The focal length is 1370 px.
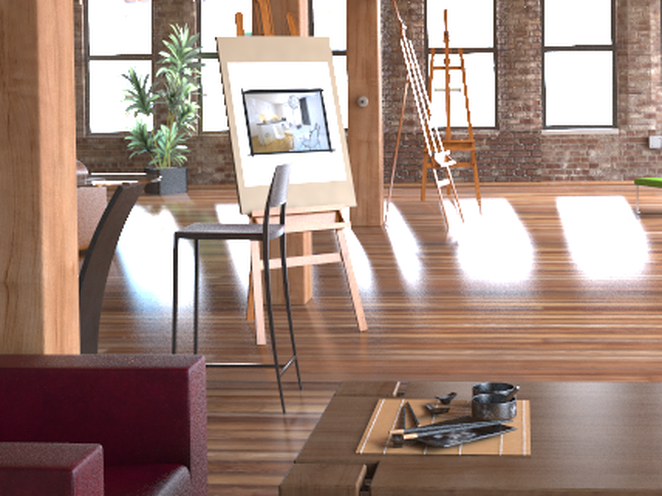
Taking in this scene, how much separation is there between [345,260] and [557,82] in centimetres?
1034

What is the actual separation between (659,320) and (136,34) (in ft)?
38.1

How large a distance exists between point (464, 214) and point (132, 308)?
19.3 ft

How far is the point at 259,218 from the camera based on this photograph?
7.07m

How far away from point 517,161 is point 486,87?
102 centimetres

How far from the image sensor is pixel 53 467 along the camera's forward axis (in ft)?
8.63

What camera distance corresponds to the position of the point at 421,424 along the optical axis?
305 cm

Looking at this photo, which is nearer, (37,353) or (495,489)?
(495,489)

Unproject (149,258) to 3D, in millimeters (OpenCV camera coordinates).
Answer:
(-1377, 73, 10527)

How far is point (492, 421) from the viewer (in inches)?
120

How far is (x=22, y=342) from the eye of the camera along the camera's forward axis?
378 cm

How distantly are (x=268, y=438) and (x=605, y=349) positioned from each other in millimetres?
2145

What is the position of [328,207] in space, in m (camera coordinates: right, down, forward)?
(-0.01, -0.21, 7.25)

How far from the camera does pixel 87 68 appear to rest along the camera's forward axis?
1782 centimetres

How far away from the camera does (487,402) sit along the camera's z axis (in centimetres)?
313

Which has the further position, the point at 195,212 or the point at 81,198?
the point at 195,212

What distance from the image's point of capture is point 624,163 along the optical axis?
16878mm

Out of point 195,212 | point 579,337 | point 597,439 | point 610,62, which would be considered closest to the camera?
point 597,439

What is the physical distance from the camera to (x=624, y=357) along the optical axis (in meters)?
6.45

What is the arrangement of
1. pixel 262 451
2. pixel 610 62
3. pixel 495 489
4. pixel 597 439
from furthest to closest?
pixel 610 62 → pixel 262 451 → pixel 597 439 → pixel 495 489

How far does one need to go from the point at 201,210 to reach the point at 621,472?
11972mm

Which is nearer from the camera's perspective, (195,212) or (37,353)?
(37,353)

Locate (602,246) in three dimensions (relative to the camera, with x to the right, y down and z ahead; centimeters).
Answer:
(212, -1, 1068)
